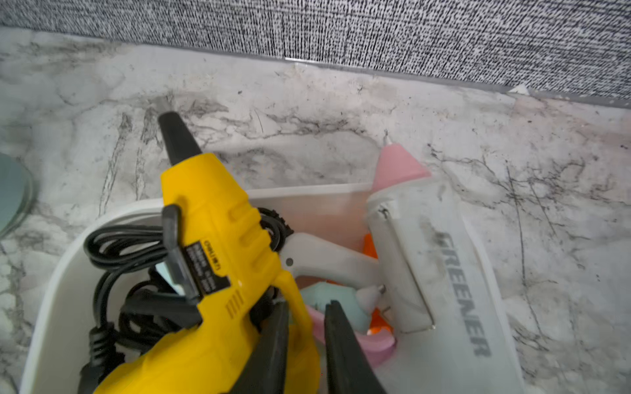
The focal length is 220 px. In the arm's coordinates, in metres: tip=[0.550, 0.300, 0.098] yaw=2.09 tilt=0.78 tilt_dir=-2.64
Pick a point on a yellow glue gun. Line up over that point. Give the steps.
Yellow glue gun: at (224, 264)
Going straight down, the gripper lands at: (309, 317)
Gap right in the picture ≈ -0.032 m
Gap up in the picture ≈ 0.021 m
Picture right, in the arm's axes = (cos(yaw), sin(yaw)) = (cos(2.09), sin(2.09)) = (-0.496, 0.868)
Picture up, in the arm's axes = (-sin(yaw), cos(yaw)) = (-0.868, -0.496)
Move = gap right · picture right + gap up · picture up = -0.032 · (-0.496, 0.868) + 0.021 · (-0.868, -0.496) = (-0.002, -0.038) m
New position = tip + move = (0.550, 0.300) + (-0.002, -0.038) = (0.548, 0.262) m
Length of the move = √((-0.002)² + (-0.038)²) = 0.038 m
Lined up before the move (within 0.02 m)? 0.038 ≥ 0.02, so no
